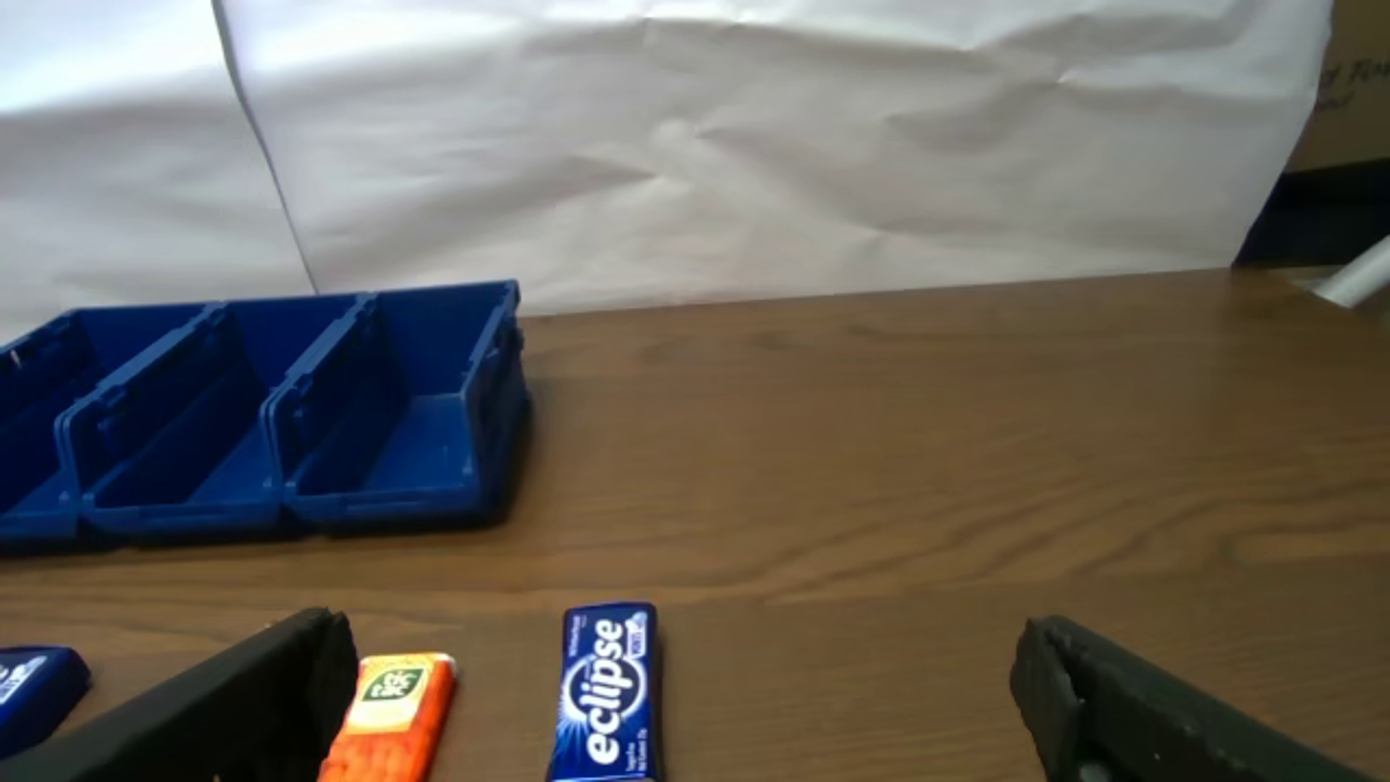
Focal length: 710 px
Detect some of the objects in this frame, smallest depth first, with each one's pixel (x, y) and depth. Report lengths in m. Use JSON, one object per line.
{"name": "orange tic tac box", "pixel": [392, 728], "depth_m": 0.258}
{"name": "blue eclipse gum pack", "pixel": [609, 698], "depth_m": 0.259}
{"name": "blue plastic bin", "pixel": [174, 442], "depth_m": 0.404}
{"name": "blue plastic bin", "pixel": [61, 361], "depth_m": 0.442}
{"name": "blue plastic bin", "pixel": [411, 405], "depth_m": 0.493}

